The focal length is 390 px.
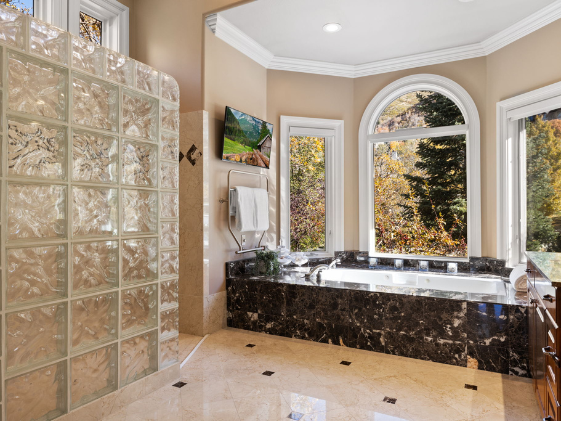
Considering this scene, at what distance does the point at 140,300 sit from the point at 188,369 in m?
0.70

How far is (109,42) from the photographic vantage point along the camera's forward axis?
3554 millimetres

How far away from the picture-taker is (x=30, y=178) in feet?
5.63

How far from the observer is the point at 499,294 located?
266 centimetres

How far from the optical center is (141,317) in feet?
7.42

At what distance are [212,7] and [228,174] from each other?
4.51 feet

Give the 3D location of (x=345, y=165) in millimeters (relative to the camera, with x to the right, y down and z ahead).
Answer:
(728, -500, 4322)

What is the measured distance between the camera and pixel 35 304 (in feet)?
5.68

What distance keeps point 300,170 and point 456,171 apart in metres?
1.62

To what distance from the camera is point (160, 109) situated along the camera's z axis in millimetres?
2364

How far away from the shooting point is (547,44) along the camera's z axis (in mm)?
3087

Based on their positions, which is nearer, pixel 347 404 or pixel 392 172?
pixel 347 404

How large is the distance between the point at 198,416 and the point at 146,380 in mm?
424

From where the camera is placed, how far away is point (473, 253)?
3.76 m

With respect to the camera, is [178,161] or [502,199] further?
[502,199]

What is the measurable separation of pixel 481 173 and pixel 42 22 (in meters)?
3.63

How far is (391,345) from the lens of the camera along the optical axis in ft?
9.08

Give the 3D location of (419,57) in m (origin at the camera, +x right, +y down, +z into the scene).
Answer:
(1.43, -1.56, 3.96)

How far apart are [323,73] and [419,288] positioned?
2.58 m

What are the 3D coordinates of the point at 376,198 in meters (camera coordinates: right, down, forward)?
(1.06, -0.13, 4.28)

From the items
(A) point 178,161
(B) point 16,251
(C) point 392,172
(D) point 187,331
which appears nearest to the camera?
(B) point 16,251

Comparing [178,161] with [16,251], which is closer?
[16,251]

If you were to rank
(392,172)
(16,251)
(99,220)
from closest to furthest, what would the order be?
(16,251)
(99,220)
(392,172)
